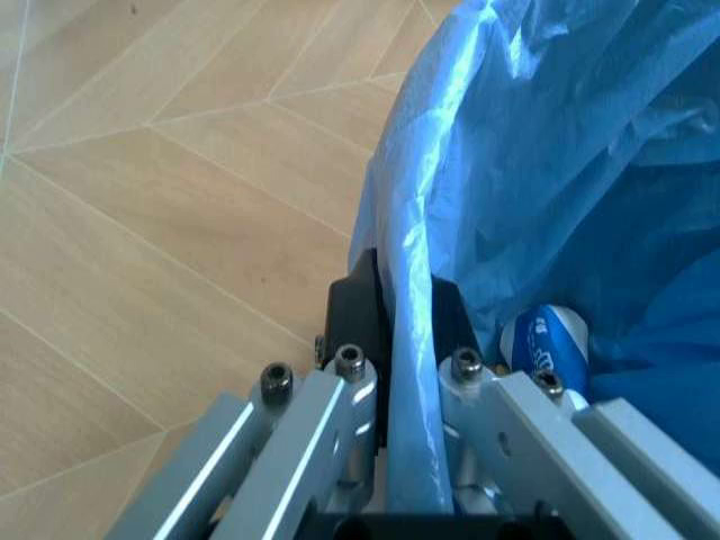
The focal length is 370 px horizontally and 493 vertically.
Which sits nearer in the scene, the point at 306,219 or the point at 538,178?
the point at 538,178

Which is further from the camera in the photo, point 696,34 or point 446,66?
point 696,34

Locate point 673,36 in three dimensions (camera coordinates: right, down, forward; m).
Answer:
(0.132, -0.074, 0.151)

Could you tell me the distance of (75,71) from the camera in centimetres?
65.0

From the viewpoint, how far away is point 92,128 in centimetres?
59.6

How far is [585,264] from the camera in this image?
223mm

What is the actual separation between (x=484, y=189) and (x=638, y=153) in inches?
3.03

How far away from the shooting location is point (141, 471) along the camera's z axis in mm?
391

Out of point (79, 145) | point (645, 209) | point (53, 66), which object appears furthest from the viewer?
point (53, 66)

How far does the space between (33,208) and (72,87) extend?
0.688 ft

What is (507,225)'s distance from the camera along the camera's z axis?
211mm

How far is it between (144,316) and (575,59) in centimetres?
49.3

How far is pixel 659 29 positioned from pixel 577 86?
0.031 m

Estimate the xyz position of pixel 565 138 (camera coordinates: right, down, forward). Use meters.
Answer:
(0.104, -0.050, 0.181)

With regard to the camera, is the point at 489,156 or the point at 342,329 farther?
the point at 489,156

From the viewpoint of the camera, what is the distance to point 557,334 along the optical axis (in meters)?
0.227

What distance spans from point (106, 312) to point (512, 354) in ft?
1.570

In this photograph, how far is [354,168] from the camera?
1.989 ft

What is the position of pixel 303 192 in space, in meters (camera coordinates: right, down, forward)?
(-0.084, -0.094, 0.575)

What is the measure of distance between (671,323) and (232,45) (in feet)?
2.486

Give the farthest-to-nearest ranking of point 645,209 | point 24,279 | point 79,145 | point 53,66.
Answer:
point 53,66, point 79,145, point 24,279, point 645,209

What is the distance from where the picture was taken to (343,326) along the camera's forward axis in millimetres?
105

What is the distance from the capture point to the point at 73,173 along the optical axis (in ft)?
1.817
